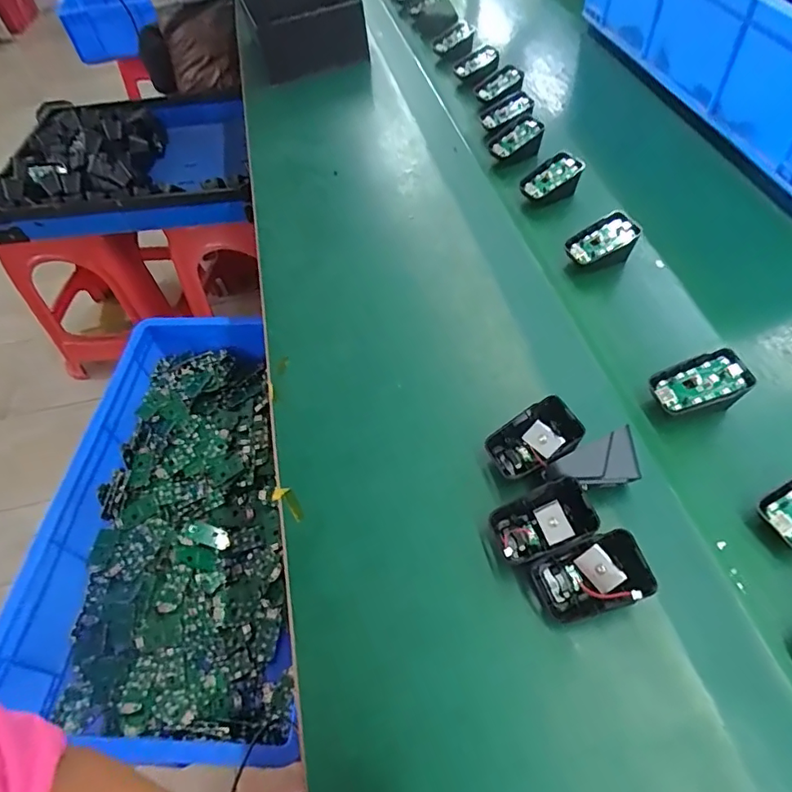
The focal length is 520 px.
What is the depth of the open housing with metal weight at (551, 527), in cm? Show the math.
Endpoints: (495, 543), (587, 501)
True size ≈ 7.1 cm
Size in the image = √((587 - 495)² + (543 - 501)²) = 101 px
Distance = focal length · true size / size in the image = 520 · 7.1 / 101 = 36.6 cm
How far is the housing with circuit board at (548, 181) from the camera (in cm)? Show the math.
Endpoints: (530, 202), (581, 160)
True size ≈ 7.9 cm
Size in the image = √((581 - 530)² + (202 - 160)²) = 66 px
Distance = focal length · true size / size in the image = 520 · 7.9 / 66 = 62.2 cm
